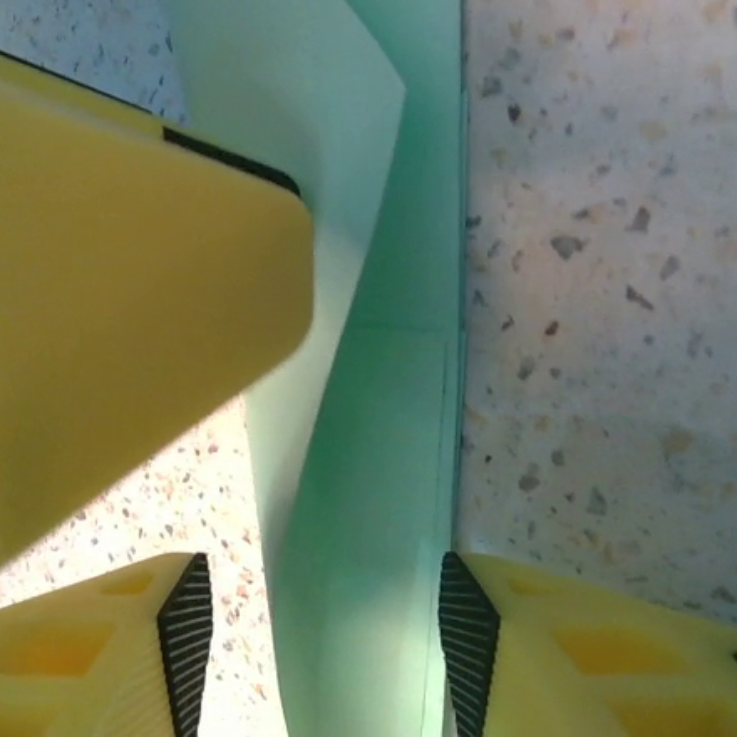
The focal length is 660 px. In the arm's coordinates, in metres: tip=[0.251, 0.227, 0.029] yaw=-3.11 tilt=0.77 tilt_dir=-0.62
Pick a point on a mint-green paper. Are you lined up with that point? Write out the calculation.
Mint-green paper: at (282, 17)
Spot straight below the gripper: (406, 543)
Offset right in the picture: about -0.023 m
Offset up in the picture: about 0.093 m
Picture right, in the arm's axes = (cos(yaw), sin(yaw)) = (cos(-3.11), sin(-3.11)) = (-1.000, -0.032)
Picture up, in the arm's axes = (-sin(yaw), cos(yaw)) = (0.032, -1.000)
Move = offset right * picture right + offset up * picture up = -0.023 * (-1.000, -0.032) + 0.093 * (0.032, -1.000) = (0.026, -0.092) m
New position = tip + move = (0.251, 0.227) + (0.026, -0.092) = (0.277, 0.135) m
Distance to move = sqrt(0.026^2 + (-0.092)^2) = 0.096 m
Lined up (within 0.02 m)? 0.096 >= 0.02, so no
